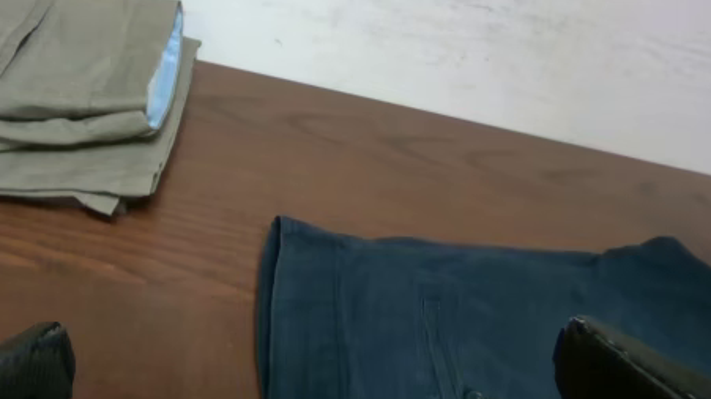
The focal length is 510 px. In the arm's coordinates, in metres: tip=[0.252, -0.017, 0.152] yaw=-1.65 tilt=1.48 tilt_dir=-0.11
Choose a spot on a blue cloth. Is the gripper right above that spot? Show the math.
Blue cloth: pixel (409, 324)
Going straight down, the gripper lands: below the picture
Error right in the picture ≈ 0.109 m
Error up in the picture ≈ 0.165 m
Picture right, in the arm's axes = (cos(yaw), sin(yaw)) = (cos(-1.65), sin(-1.65)) = (-0.079, -0.997)
Picture up, in the arm's axes = (-sin(yaw), cos(yaw)) = (0.997, -0.079)
Move = error right · picture right + error up · picture up = 0.109 · (-0.079, -0.997) + 0.165 · (0.997, -0.079) = (0.156, -0.122) m
Goal = tip + move = (0.252, -0.017) + (0.156, -0.122) = (0.408, -0.139) m
Distance to move = √(0.156² + (-0.122)²) = 0.198 m
Lined up (within 0.02 m)? 0.198 ≥ 0.02, so no
